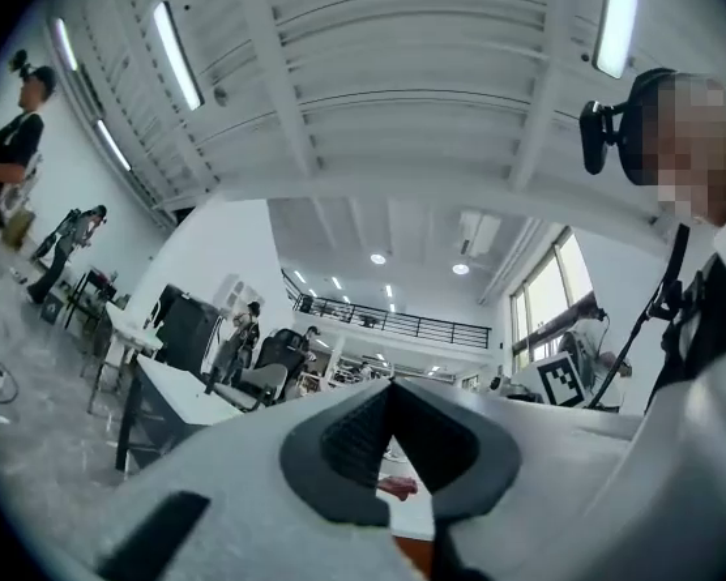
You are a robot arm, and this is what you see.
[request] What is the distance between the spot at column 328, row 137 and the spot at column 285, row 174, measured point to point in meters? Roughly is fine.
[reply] Looks like 0.7 m.
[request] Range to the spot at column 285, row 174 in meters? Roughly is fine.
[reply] I'd say 1.9 m.
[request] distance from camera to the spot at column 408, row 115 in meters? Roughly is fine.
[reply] I'd estimate 1.2 m.
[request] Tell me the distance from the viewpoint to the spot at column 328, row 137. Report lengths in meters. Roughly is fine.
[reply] I'd say 1.5 m.
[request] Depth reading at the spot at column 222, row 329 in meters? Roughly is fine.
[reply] It's 2.3 m away.
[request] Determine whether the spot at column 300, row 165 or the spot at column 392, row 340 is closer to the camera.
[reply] It's the spot at column 300, row 165.
